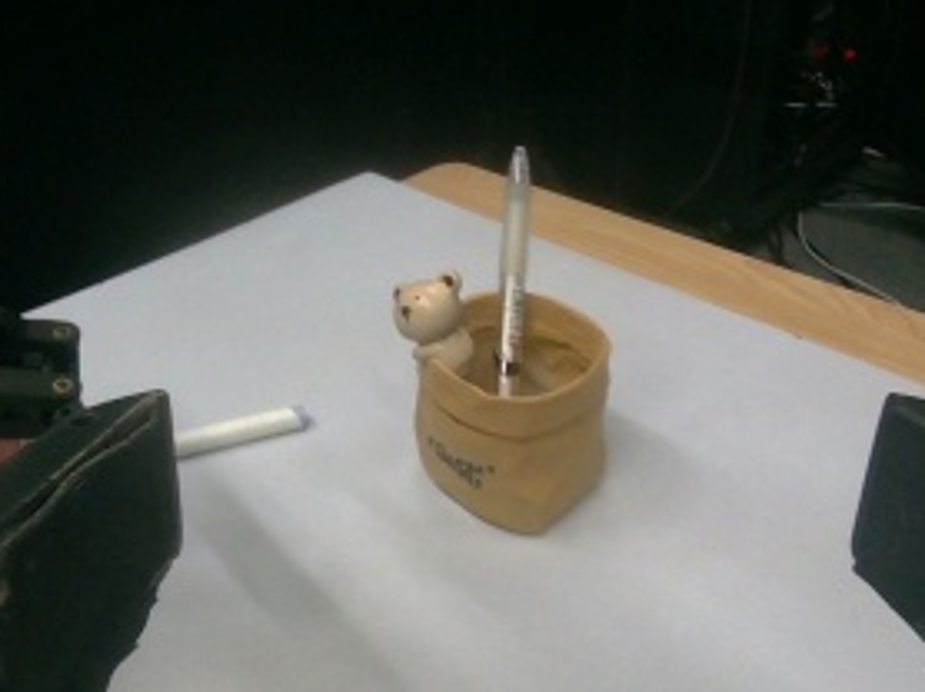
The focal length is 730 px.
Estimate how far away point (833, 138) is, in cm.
176.6
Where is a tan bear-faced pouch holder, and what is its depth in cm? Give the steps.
Pixel: (507, 447)
Opposite edges: (417, 409), (599, 417)
Span in the image = √((599 − 417)² + (417 − 409)²) = 182 px
True span ≈ 7.5 cm
Depth = focal length × true span ÷ span in the image = 730 × 7.5 ÷ 182 = 30.1 cm
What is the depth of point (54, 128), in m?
0.832
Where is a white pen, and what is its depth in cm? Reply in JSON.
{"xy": [507, 347], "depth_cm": 30.4}
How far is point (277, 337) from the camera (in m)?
0.449
